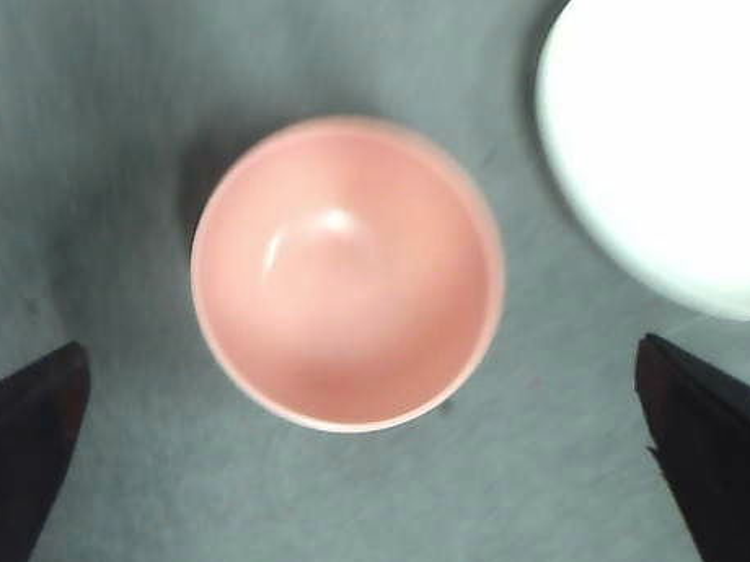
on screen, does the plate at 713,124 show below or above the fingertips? Above.
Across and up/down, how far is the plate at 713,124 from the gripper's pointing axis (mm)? Right by 186mm, down by 41mm.
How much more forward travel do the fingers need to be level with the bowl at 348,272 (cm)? 20.1cm.
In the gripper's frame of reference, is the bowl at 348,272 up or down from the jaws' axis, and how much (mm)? Down by 89mm.
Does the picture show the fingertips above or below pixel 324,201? Below.
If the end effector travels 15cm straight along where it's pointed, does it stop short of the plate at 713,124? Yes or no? Yes.
